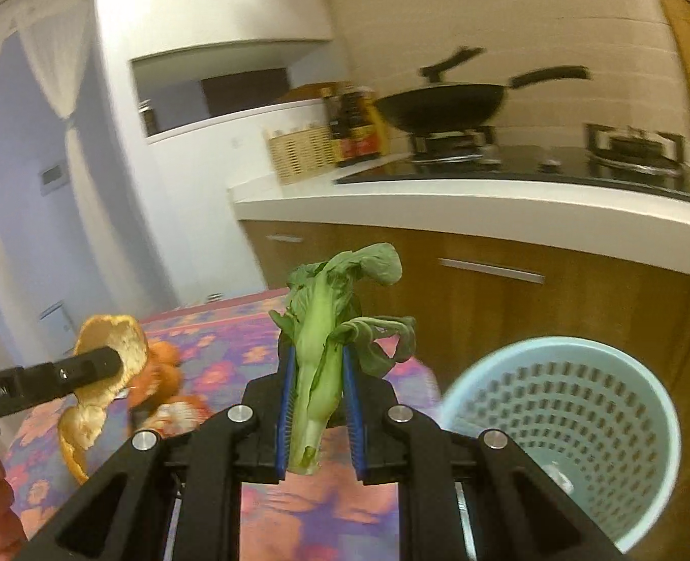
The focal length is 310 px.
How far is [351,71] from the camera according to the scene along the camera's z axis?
987mm

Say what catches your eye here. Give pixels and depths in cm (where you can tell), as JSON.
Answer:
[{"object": "perforated basket", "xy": [571, 437]}, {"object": "leafy green stalk", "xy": [322, 371], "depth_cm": 11.0}]

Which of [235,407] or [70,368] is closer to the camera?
[235,407]

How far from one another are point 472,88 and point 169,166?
0.72 metres

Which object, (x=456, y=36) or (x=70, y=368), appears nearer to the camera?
(x=70, y=368)

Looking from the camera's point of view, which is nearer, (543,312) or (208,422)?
(208,422)

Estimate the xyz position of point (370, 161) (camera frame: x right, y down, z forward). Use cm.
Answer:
(8.6, -38.6, 97.0)

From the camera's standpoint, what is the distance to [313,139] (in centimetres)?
86.0

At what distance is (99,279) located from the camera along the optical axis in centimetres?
162.6

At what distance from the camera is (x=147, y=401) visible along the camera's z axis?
231 mm

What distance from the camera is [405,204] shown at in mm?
413

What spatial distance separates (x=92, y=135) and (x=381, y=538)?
1.25 metres

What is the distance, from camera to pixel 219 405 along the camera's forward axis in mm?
273

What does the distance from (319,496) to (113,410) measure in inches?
11.44

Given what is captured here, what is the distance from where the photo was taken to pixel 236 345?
36.6 centimetres

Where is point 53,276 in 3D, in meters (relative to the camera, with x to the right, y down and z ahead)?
(-1.915, -0.027, 1.394)

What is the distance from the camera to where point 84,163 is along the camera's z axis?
730mm

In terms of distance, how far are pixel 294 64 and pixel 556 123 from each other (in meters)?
1.09
